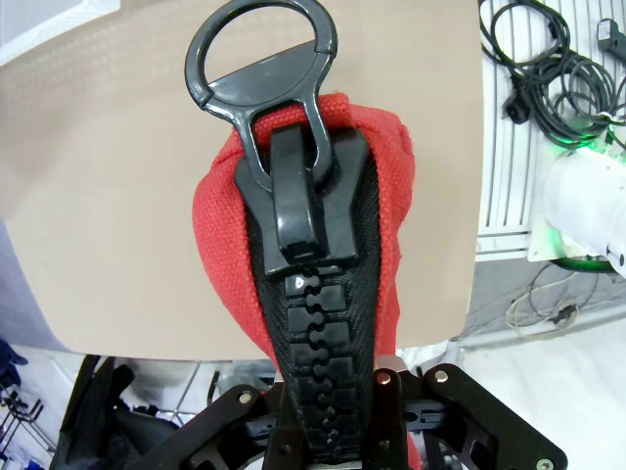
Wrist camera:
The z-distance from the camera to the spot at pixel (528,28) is 14.4 inches.
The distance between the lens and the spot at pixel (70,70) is 11.0 inches.
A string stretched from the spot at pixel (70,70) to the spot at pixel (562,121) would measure 23.8 inches.
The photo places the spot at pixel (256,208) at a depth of 3.2 inches.
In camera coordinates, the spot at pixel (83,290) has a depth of 15.7 inches.
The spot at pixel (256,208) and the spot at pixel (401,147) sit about 2.0 inches from each other.
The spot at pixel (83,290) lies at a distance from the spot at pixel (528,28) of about 27.6 inches.
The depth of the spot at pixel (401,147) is 4.1 inches.
